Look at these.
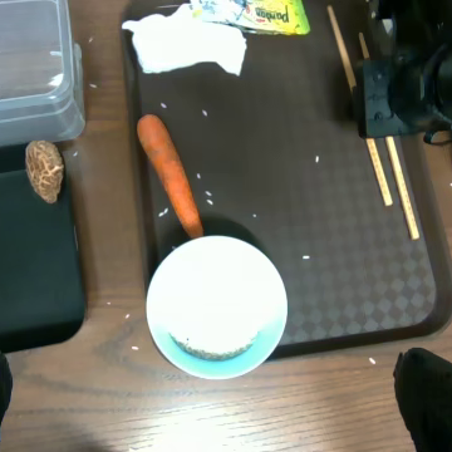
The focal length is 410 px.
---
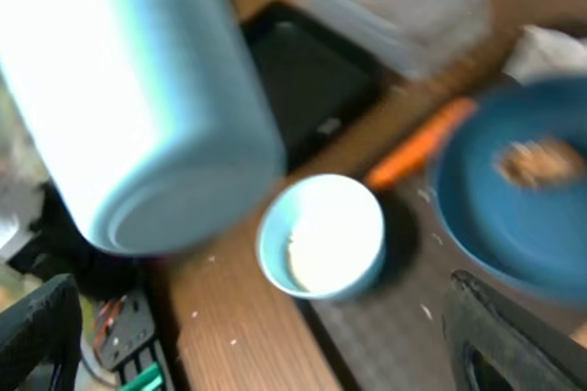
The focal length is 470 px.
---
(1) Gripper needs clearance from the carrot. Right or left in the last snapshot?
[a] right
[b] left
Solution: b
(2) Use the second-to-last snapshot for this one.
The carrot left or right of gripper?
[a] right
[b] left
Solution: b
